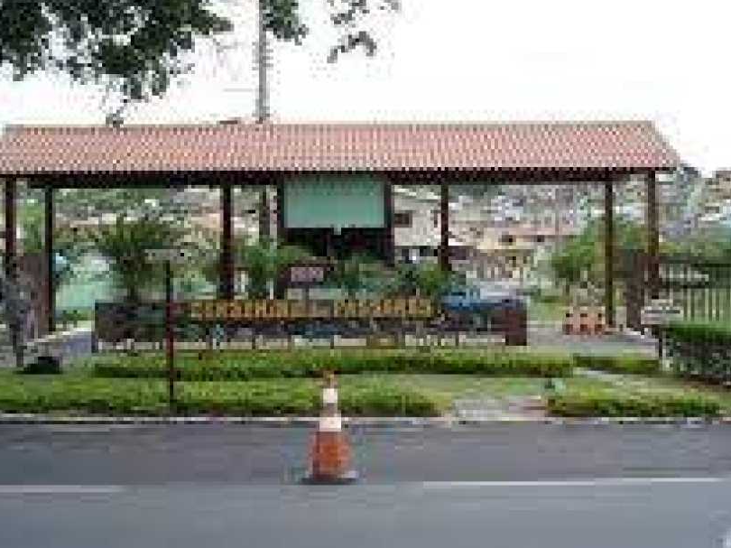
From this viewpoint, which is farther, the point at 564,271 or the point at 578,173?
the point at 564,271

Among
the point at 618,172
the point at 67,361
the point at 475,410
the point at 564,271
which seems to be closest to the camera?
the point at 475,410

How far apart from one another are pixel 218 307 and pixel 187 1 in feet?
30.9

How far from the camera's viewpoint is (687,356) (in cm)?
2372

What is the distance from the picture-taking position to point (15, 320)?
975 inches

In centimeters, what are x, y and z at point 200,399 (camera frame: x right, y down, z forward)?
(-189, 144, 1884)

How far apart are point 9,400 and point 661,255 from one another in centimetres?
1861

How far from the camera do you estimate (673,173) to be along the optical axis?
3344cm

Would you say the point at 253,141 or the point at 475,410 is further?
the point at 253,141

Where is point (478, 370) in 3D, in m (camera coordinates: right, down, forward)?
(1.63, 1.39, 23.73)

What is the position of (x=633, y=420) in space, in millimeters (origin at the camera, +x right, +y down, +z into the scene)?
(2995, 1631, 18390)

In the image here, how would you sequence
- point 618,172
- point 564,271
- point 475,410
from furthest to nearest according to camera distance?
point 564,271 → point 618,172 → point 475,410

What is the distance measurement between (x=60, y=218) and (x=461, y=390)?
58176 mm

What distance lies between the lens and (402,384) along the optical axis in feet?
72.5

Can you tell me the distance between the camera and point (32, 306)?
27.5 m

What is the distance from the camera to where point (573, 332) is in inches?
1306

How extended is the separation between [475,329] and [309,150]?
21.7ft

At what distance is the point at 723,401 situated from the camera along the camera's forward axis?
19.8 m

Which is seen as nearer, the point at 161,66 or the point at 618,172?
the point at 161,66

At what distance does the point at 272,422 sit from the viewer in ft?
59.6

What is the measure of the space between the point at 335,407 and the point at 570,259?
1175 inches

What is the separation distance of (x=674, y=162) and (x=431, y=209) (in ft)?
108

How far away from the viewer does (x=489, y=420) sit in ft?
60.0
